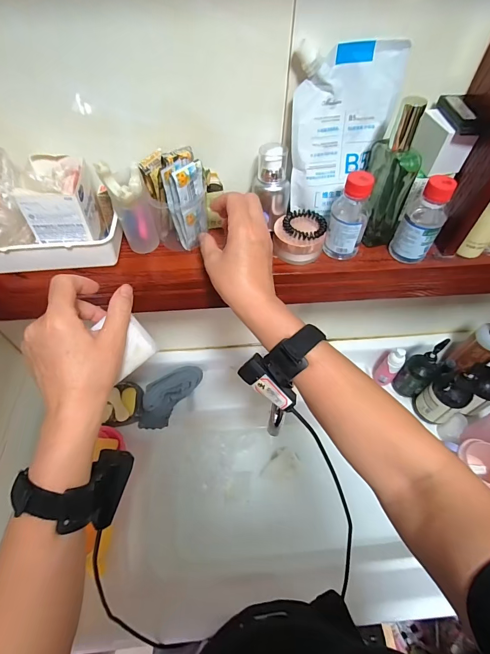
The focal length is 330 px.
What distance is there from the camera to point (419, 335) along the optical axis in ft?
2.576

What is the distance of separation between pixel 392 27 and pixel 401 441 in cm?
38.7

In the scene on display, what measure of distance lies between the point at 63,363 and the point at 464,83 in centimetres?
50.0

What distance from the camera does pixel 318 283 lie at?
0.436 m

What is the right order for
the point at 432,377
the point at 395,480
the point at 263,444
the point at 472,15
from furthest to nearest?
1. the point at 263,444
2. the point at 432,377
3. the point at 472,15
4. the point at 395,480

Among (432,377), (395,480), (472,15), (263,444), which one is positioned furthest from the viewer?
(263,444)

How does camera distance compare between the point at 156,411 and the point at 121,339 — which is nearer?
the point at 121,339

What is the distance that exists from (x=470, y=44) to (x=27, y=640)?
0.660 meters

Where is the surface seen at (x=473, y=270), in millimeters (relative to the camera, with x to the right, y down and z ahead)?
(302, -74, 441)

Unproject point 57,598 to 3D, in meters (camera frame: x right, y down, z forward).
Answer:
(-0.151, 0.218, 0.268)

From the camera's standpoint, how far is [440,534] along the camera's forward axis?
0.243 m

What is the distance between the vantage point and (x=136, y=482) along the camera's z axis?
686 millimetres

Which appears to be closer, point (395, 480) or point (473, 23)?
point (395, 480)

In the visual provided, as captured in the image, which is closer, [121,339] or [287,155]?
[121,339]

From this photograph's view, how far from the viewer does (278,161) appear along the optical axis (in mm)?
390

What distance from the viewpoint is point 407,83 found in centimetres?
35.6

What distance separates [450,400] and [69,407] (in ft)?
2.173

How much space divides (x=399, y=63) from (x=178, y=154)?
0.812 ft

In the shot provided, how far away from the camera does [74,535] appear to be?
287 mm

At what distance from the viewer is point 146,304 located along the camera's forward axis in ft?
1.487

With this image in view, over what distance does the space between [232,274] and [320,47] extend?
23.3 cm

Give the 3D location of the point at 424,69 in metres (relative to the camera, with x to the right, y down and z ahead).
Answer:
(0.189, -0.271, 0.351)

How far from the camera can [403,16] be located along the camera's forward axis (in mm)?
315
